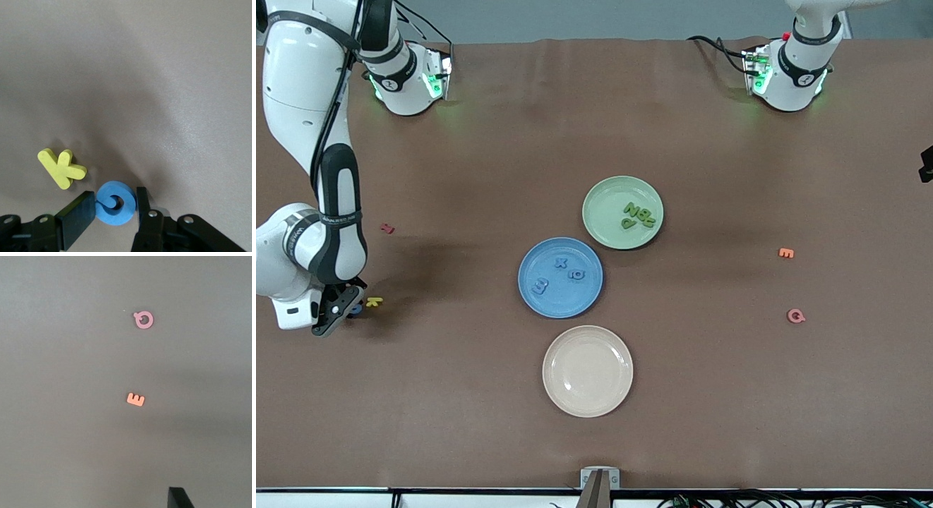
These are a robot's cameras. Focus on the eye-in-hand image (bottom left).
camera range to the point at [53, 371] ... 59.5 cm
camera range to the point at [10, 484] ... 63.3 cm
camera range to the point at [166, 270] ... 57.2 cm
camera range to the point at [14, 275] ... 56.1 cm
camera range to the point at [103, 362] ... 59.6 cm
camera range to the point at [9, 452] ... 62.0 cm
